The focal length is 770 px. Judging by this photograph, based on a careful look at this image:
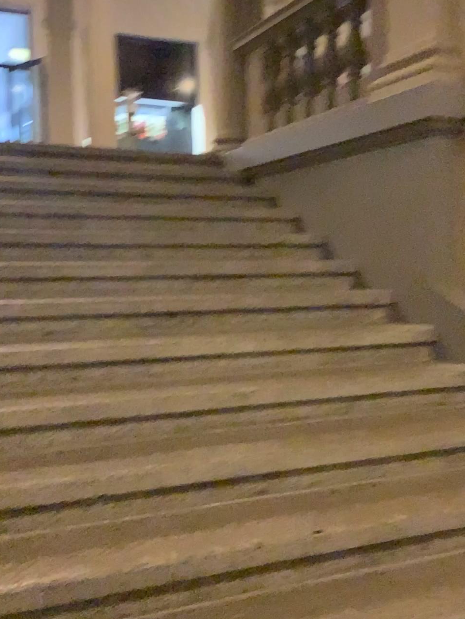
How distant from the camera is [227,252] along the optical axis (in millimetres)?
4060

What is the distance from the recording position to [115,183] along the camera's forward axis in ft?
15.9

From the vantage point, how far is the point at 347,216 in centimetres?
409

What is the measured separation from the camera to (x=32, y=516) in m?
2.22

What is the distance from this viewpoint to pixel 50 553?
2.04 m

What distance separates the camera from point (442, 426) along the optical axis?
2.84 m

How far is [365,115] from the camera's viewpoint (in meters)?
3.75

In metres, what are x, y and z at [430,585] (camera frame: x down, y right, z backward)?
(0.78, 0.56, -2.15)

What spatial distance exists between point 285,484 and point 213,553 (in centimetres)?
47

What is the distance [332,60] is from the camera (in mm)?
4713

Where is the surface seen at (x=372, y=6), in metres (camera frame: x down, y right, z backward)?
(-1.63, 0.76, -4.16)

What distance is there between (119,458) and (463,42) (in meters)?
2.41

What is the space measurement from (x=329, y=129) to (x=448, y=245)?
97 centimetres

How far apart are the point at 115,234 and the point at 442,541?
2336 millimetres

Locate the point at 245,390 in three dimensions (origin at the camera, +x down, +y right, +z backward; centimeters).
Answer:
(31, 5, -295)

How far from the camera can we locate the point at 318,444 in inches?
106

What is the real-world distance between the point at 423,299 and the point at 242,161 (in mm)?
1848
